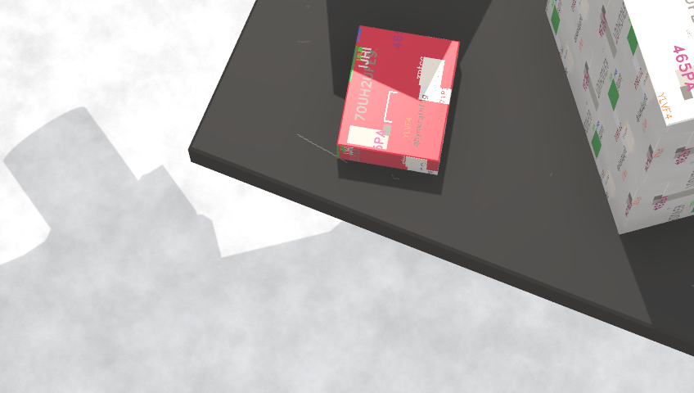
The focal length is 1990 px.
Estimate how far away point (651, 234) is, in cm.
125.7
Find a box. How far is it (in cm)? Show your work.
Location: (398, 100)
Endpoints: (386, 165), (408, 34)
Size in pixels = sqrt((408 - 386)^2 + (165 - 34)^2) = 133 px
True size: about 8.5 cm
Depth = focal length * true size / size in pixels = 1990 * 8.5 / 133 = 127.2 cm
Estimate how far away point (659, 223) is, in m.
1.256
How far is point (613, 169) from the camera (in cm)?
122.3
